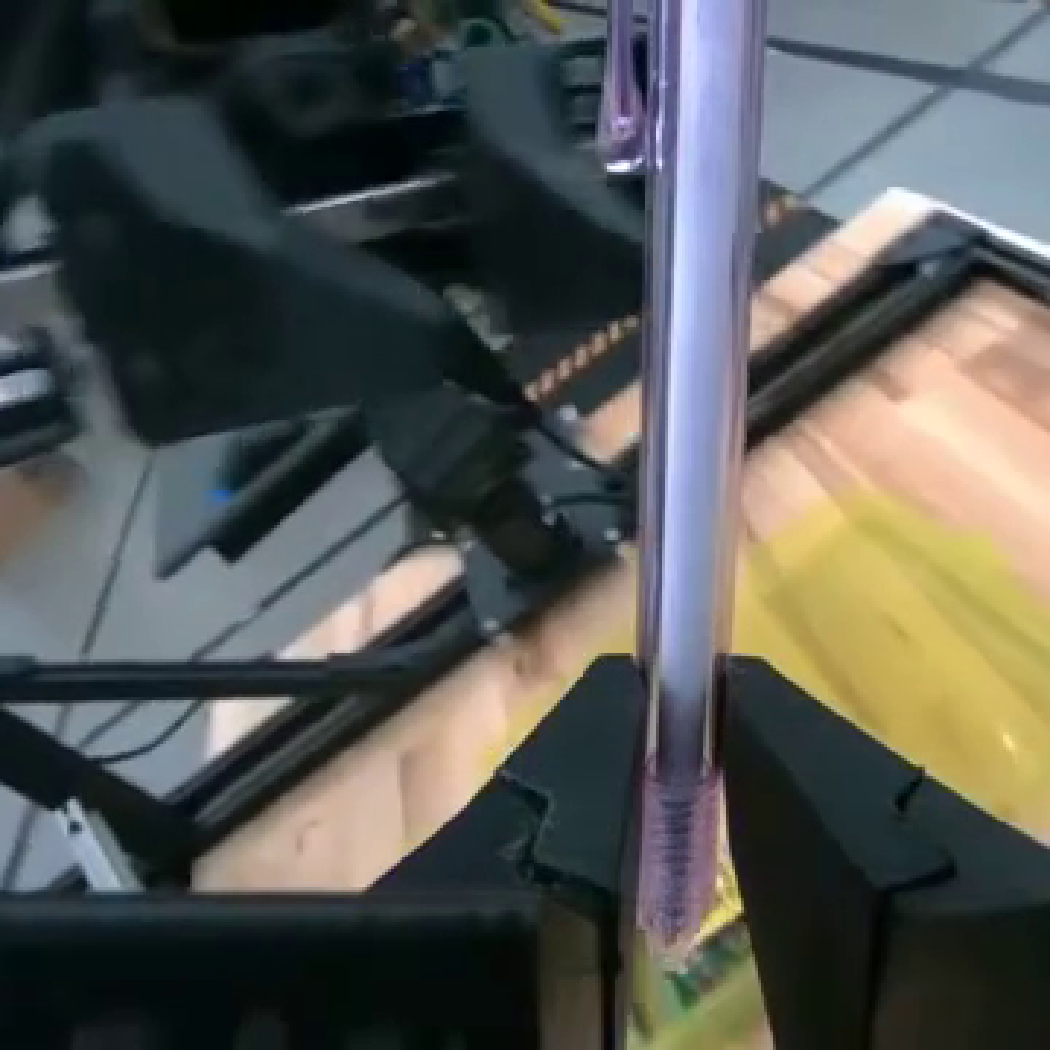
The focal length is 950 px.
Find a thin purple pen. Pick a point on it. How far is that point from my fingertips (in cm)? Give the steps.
Where the fingertips would meet: pixel (690, 690), depth ~ 10.9 cm
Thin purple pen: pixel (678, 348), depth ~ 9.7 cm
Ahead = object depth - fingertip depth = 9.7 - 10.9 = -1.2 cm
Right of the fingertips ~ -0.2 cm
Down from the fingertips ~ -3.7 cm
Total distance = sqrt(ahead**2 + right**2 + down**2) = sqrt((-1.2)**2 + (-0.2)**2 + (-3.7)**2) = 3.9 cm
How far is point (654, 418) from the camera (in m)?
0.101
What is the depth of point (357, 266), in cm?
15.4
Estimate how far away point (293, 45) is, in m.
0.194
